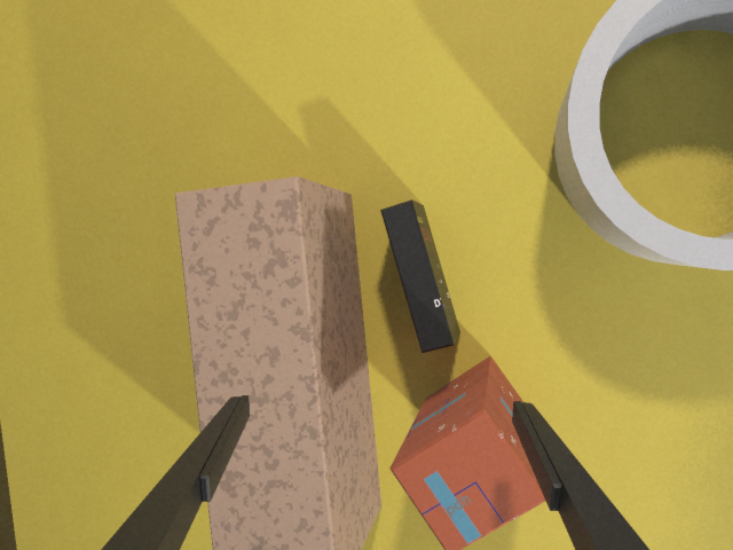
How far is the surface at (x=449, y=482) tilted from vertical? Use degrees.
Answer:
90
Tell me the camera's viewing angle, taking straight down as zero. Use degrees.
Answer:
14
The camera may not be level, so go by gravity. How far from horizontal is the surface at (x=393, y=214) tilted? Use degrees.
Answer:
1
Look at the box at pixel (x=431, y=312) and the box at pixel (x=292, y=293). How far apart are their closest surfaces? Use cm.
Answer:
2
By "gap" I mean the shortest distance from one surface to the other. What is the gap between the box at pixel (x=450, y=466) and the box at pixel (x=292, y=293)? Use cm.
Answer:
2
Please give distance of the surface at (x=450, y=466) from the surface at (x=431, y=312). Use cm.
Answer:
6
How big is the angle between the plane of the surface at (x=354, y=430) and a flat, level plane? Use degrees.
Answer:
90
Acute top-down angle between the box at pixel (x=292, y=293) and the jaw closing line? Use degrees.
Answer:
84
